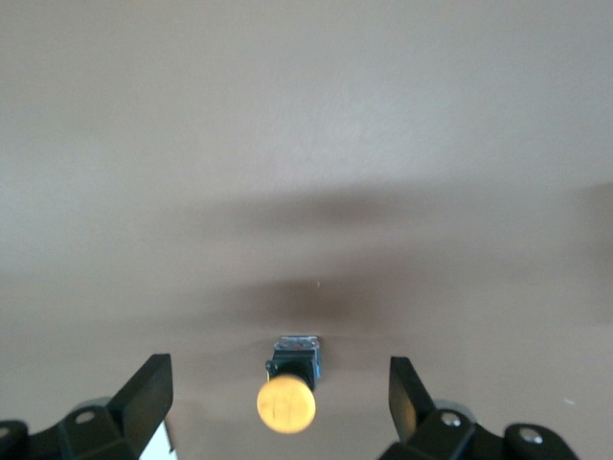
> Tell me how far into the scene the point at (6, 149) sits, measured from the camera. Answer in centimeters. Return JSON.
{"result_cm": 31.9}
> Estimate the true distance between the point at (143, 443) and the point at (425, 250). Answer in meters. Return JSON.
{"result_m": 0.237}
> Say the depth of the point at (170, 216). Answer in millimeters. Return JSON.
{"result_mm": 313}
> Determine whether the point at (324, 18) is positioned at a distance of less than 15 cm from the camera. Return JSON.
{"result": false}
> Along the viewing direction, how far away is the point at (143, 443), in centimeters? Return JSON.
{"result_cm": 12.4}
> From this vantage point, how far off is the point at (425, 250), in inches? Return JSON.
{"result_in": 11.7}
